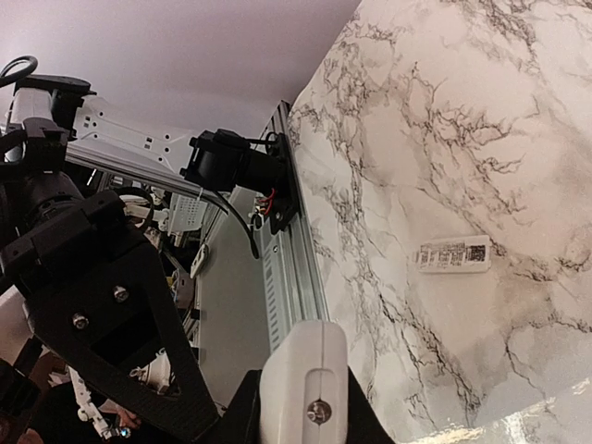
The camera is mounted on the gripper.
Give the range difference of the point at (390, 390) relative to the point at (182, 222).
About -832 mm
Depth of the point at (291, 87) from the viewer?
About 612 mm
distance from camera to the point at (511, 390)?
About 129 mm
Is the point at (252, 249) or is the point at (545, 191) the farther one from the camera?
The point at (252, 249)
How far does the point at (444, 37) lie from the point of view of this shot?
About 247 mm
